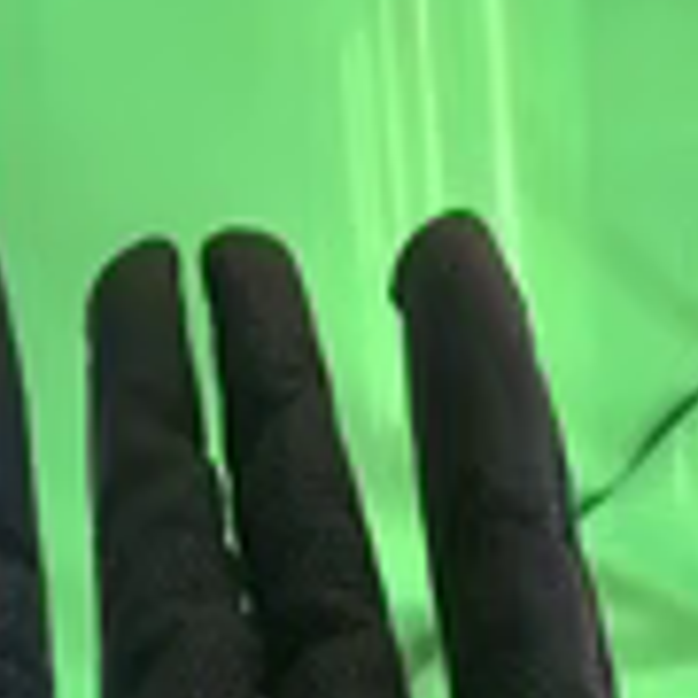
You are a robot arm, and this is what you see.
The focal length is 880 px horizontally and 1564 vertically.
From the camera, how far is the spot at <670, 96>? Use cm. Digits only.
132

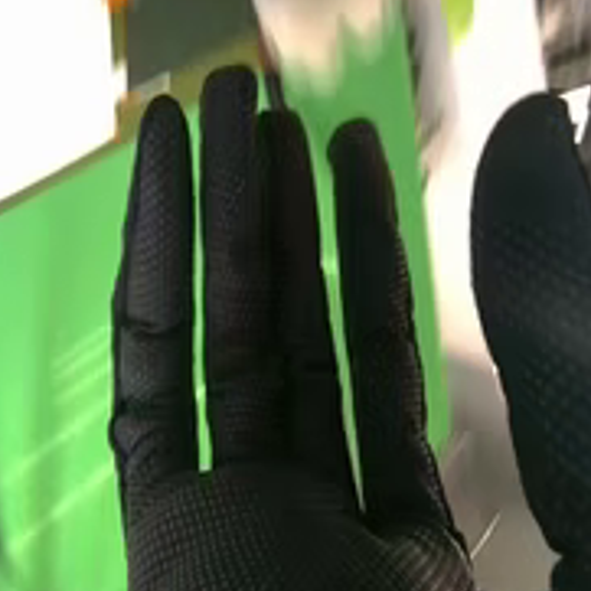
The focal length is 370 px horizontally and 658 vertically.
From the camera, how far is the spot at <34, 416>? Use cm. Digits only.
104

